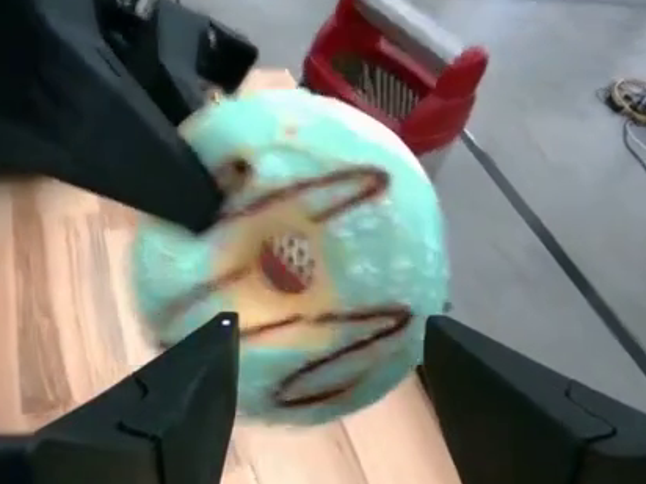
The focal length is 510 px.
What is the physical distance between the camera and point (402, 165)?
0.114 metres

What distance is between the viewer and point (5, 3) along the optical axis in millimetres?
116

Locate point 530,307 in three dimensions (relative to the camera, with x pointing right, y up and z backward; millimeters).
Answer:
(823, -263, -2074)

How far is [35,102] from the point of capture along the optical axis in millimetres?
128

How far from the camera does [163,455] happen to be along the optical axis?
6.0 cm

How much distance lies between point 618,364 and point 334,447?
77.22 inches

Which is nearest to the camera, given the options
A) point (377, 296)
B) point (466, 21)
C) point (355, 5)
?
point (377, 296)

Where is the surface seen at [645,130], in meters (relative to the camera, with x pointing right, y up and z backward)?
(2.000, 0.693, -3.291)

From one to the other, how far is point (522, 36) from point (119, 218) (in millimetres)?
3872

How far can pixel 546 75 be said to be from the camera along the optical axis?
11.232ft

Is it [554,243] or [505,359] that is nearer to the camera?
[505,359]

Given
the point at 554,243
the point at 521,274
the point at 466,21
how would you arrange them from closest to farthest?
the point at 521,274 → the point at 554,243 → the point at 466,21

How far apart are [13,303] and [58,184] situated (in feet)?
0.517

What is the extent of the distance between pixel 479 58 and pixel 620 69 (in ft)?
13.721

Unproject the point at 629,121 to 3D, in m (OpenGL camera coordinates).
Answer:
(1.920, 0.759, -3.317)

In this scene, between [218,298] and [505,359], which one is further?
[218,298]

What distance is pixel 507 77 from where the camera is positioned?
3263mm

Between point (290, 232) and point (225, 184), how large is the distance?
0.068 ft

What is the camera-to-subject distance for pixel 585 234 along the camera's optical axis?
2455 millimetres

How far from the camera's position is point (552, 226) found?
2.421 meters

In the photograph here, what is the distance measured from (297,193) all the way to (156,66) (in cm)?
7.5

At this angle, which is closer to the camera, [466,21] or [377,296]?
[377,296]

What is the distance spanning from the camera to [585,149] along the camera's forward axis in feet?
9.689
